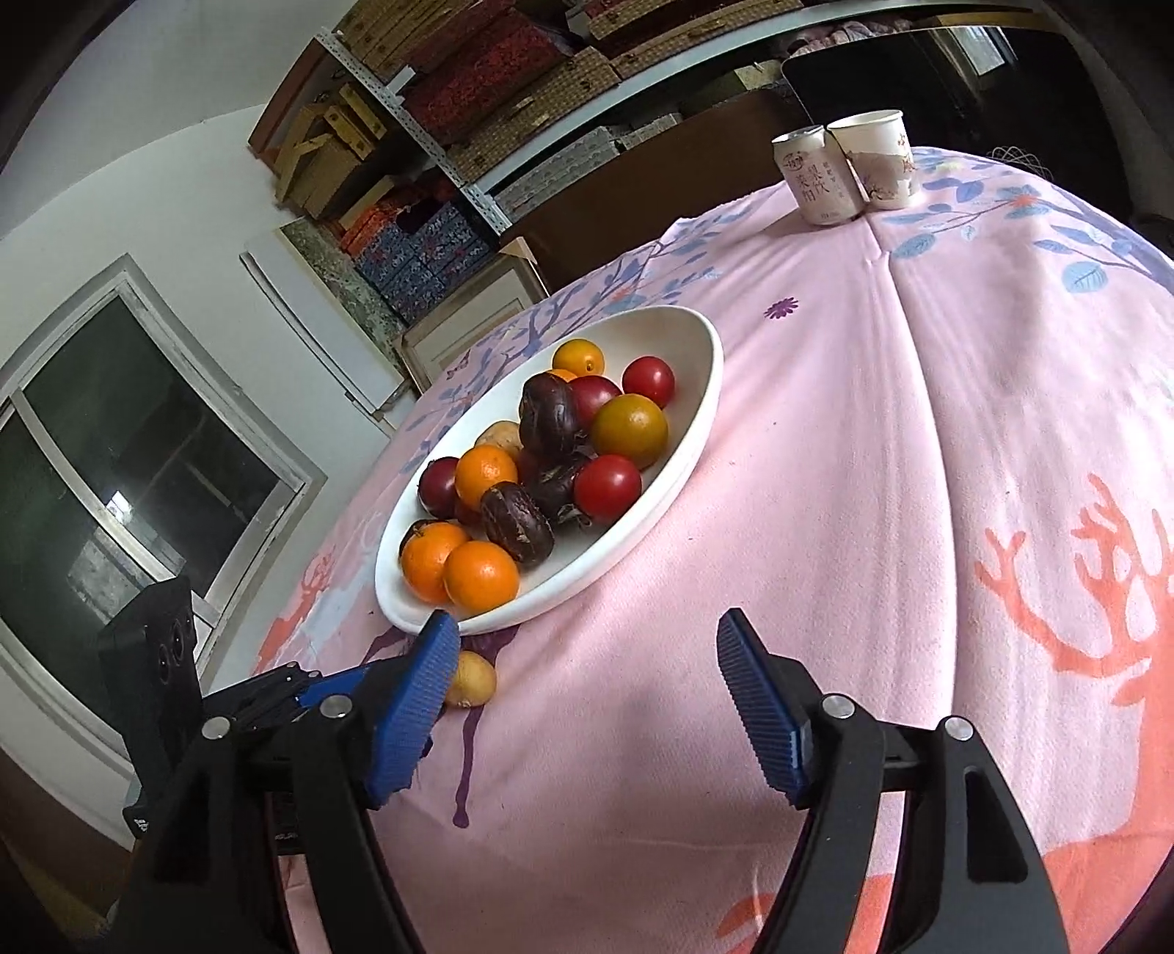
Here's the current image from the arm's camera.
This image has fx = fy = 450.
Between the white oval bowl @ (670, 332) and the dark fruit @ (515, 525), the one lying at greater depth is the white oval bowl.
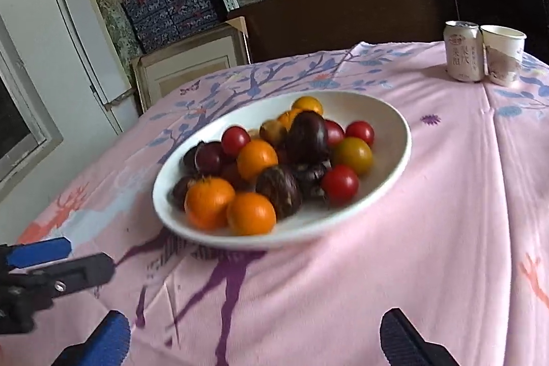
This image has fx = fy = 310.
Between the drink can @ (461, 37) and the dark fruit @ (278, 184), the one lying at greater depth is the drink can.
